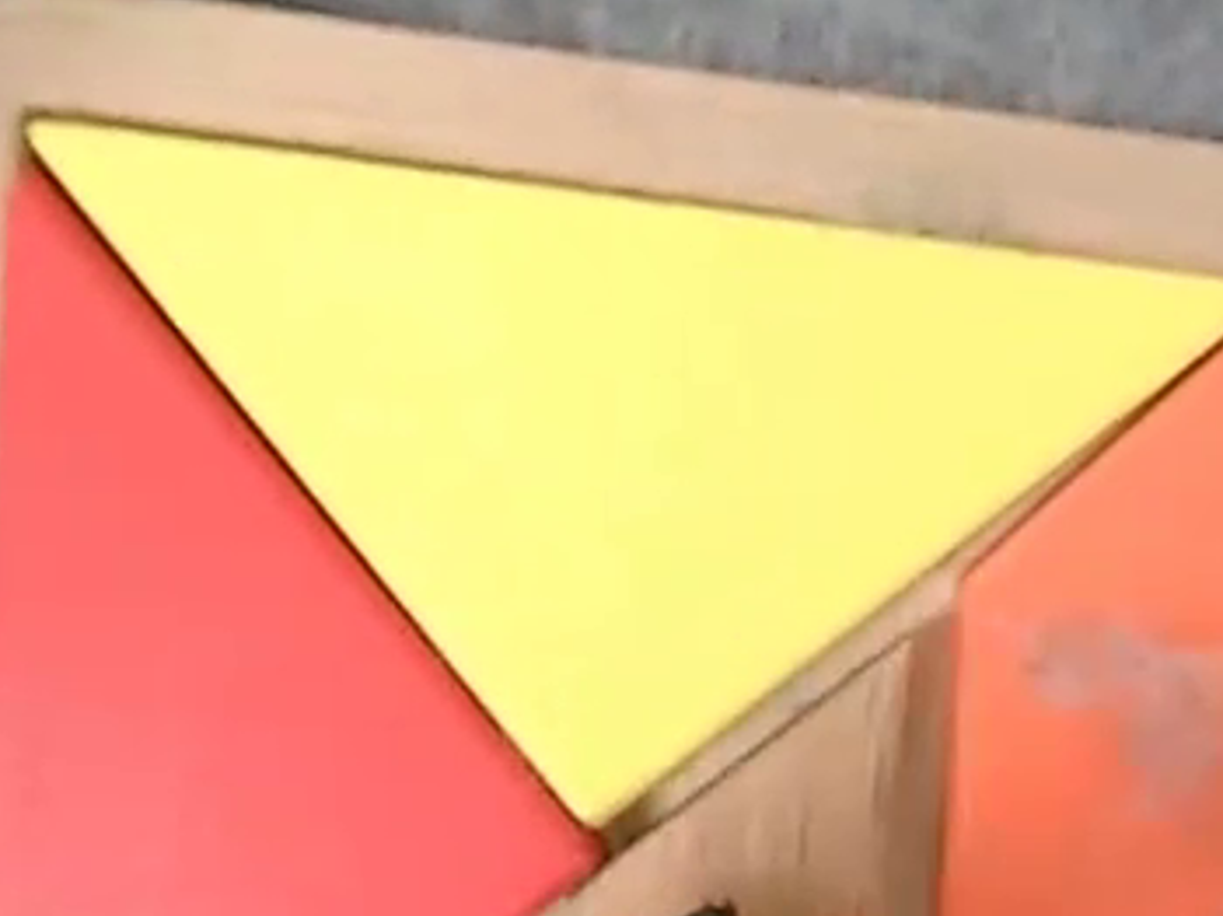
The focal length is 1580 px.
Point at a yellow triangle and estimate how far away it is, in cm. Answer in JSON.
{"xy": [630, 431], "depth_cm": 12.6}
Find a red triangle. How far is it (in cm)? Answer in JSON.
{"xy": [176, 777], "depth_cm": 12.5}
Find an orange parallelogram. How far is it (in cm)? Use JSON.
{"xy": [1119, 746], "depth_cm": 12.9}
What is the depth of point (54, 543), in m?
0.124
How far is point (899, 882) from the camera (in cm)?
13.4
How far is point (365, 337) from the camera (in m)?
0.124
